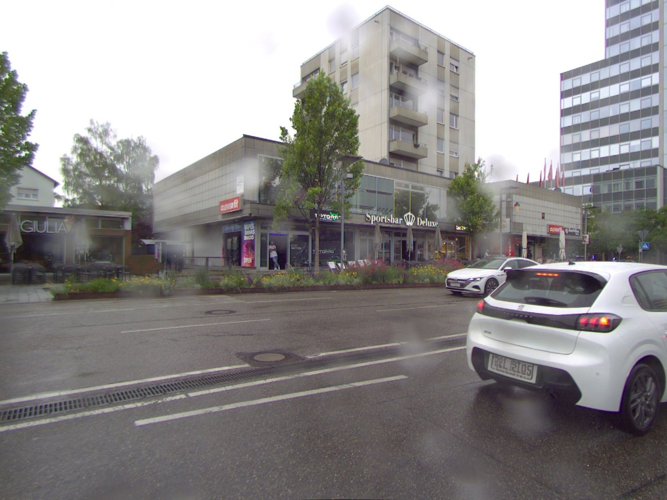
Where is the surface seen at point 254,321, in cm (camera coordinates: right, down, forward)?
(-167, 144, 870)

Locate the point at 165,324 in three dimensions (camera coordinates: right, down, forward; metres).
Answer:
(-3.27, 1.40, 8.14)

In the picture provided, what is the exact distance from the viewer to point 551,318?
3.38 metres

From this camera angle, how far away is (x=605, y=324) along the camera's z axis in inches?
129

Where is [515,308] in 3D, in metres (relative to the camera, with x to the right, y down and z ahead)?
(1.57, 0.49, 3.46)

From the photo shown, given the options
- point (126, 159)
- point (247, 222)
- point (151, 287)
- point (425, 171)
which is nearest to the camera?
point (151, 287)

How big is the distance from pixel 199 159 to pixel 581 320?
30.2m

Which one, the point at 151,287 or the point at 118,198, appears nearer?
the point at 151,287

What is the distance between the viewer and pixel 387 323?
27.9 feet

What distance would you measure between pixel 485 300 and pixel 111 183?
217 ft

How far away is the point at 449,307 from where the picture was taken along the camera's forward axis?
397 cm

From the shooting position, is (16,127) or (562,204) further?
(562,204)

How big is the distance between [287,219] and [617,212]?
62896 millimetres

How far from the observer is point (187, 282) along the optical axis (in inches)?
562

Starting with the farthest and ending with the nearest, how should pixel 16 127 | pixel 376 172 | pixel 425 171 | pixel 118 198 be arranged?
pixel 118 198 → pixel 425 171 → pixel 376 172 → pixel 16 127

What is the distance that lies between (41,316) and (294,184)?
14.4 m

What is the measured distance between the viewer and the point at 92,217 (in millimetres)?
28540

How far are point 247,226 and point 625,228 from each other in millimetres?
62150

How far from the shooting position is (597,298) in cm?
342

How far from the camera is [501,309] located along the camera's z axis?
11.5 ft

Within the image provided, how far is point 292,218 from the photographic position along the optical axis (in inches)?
1045

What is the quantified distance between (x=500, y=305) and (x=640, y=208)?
7688cm

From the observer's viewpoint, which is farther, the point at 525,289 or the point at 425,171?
the point at 425,171
